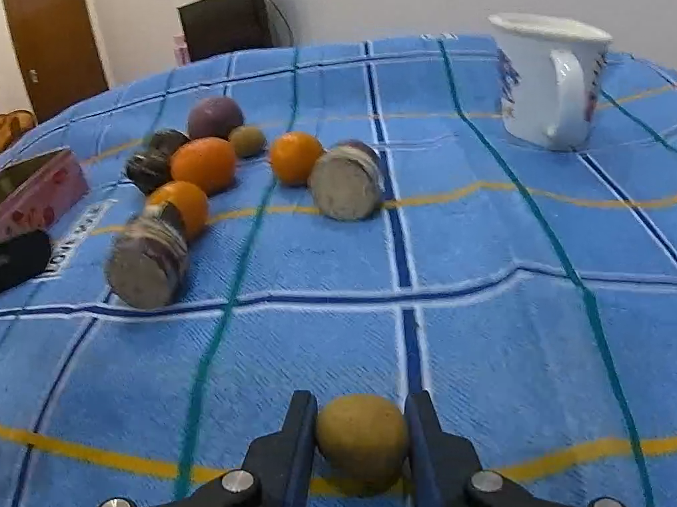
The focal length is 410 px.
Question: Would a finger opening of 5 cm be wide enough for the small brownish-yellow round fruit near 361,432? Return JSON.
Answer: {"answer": true}

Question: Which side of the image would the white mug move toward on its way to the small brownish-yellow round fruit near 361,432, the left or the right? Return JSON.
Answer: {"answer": "left"}

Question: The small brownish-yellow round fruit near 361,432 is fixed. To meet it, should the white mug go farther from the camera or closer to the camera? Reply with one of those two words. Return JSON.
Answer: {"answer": "closer"}

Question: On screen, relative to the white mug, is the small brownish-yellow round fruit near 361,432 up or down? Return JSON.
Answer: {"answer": "down"}

